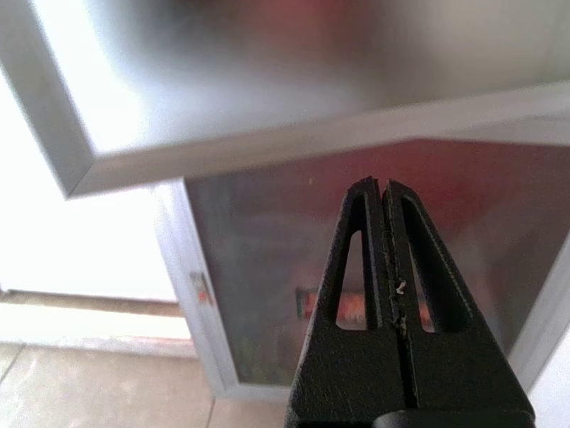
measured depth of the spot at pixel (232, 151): 37.9 cm
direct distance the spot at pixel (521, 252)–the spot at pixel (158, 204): 53.8 cm
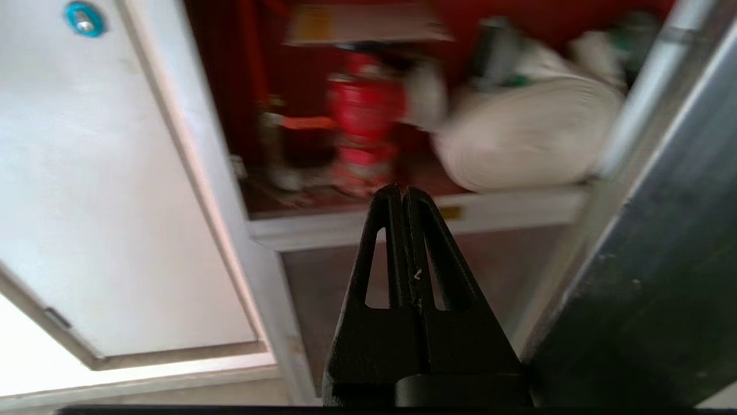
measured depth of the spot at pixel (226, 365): 125.3 cm
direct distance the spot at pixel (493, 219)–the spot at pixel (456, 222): 7.2 cm
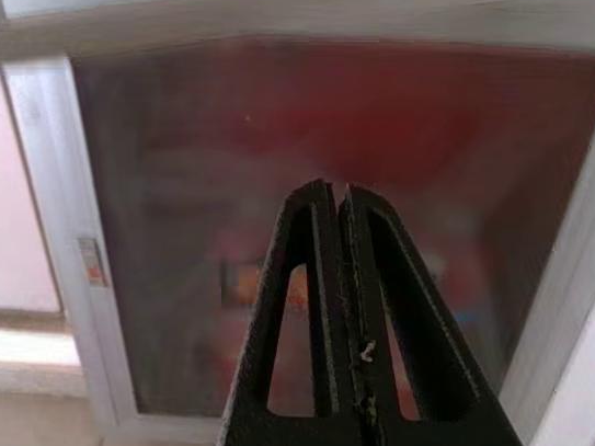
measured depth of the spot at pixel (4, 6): 46.4 cm
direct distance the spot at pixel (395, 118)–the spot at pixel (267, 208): 18.8 cm
